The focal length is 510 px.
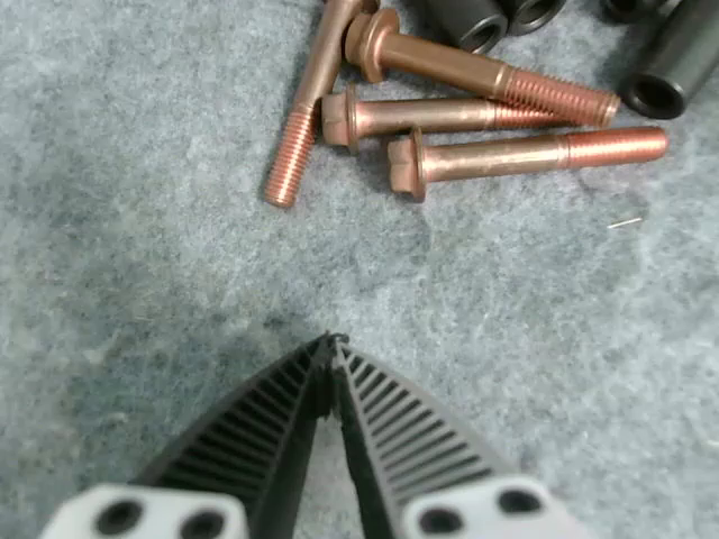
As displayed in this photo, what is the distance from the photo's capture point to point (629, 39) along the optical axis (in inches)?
5.60

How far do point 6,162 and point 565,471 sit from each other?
7.54 inches

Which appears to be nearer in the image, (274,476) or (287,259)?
(274,476)

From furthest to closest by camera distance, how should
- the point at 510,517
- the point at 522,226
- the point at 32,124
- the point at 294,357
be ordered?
1. the point at 32,124
2. the point at 522,226
3. the point at 294,357
4. the point at 510,517

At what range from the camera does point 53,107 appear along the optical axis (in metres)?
0.165

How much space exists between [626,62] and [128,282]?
0.514ft

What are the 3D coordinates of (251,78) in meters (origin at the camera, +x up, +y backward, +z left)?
(0.059, -0.157, 0.034)

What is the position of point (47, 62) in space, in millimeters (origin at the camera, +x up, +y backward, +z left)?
(69, -168, 104)

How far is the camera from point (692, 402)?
0.127m

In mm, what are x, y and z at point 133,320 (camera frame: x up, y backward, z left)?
(-15, -150, 68)

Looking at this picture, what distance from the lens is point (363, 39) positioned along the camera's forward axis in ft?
0.458

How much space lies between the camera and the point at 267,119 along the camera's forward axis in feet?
0.505

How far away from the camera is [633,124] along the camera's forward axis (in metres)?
0.139

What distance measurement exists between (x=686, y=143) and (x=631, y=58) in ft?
0.092

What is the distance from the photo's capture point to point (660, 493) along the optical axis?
0.411ft

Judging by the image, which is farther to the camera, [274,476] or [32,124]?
[32,124]

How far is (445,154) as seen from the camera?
0.134 meters

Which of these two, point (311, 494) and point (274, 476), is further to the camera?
point (311, 494)

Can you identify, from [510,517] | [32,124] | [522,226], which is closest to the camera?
[510,517]

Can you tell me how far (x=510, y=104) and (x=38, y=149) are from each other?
0.147 m

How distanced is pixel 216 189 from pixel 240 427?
0.264 feet

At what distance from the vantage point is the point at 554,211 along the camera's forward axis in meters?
0.138

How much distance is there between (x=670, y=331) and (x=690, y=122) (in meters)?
0.057
